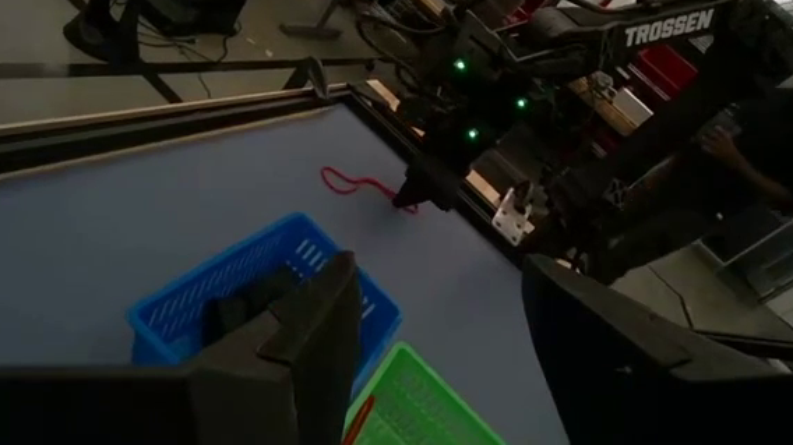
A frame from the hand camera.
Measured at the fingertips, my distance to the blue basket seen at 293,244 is 25 centimeters.
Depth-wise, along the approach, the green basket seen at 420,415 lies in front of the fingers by 15 centimeters.
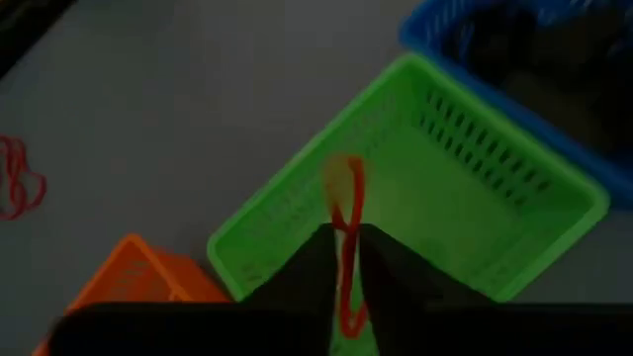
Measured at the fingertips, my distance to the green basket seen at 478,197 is 12 centimeters.
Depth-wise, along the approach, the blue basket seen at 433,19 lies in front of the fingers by 10 centimeters.
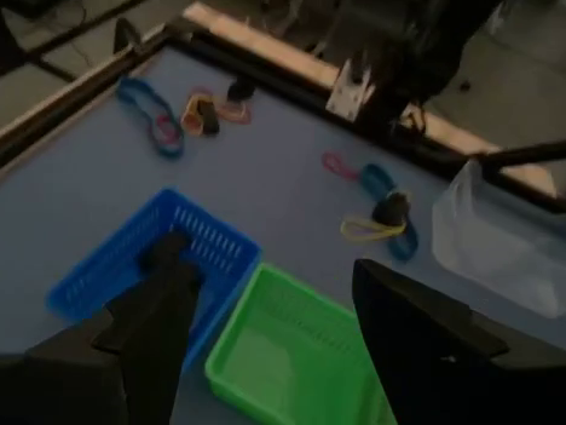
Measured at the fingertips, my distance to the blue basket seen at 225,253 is 27 centimeters.
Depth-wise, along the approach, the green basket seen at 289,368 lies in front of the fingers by 19 centimeters.
